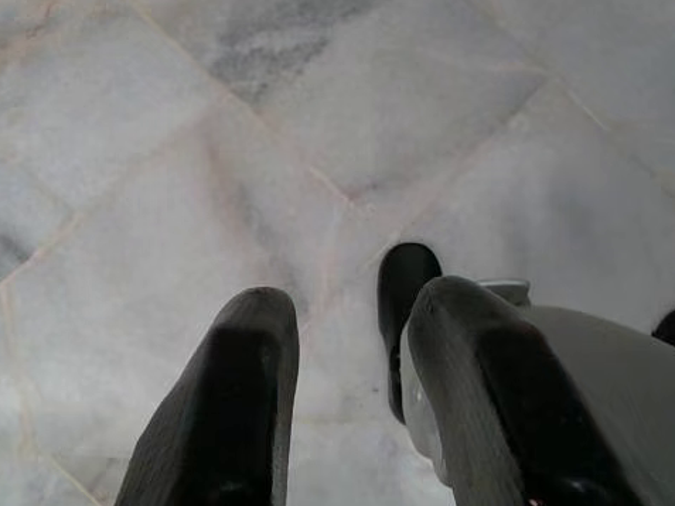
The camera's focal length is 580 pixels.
How far does the spot at pixel (x=384, y=168) lie from the point of view of this shot in inches? Answer: 25.7 inches.
Could you work out the distance between the spot at pixel (x=312, y=93) and the spot at pixel (x=384, y=168) in inches? Answer: 4.6 inches.
Has the spot at pixel (x=21, y=294) got more than 12 inches of space between it and the camera? Reply YES or NO. Answer: YES.
Tell me the distance from the viewpoint to the spot at pixel (x=312, y=93). Report lengths in inches. Answer: 25.9 inches.
Length of the straight line joining the spot at pixel (x=70, y=389) and the spot at pixel (x=624, y=238) in inches? Answer: 25.8 inches.
In this picture, how far from the camera is the spot at pixel (x=70, y=389) in inches? Answer: 26.6 inches.
Please estimate how far the spot at pixel (x=21, y=294) lies from the spot at pixel (x=126, y=136). Report lengths in inches. Answer: 9.0 inches.
Could you check if the spot at pixel (x=126, y=136) is closer to the camera than 40 inches? Reply YES or NO. Answer: YES.
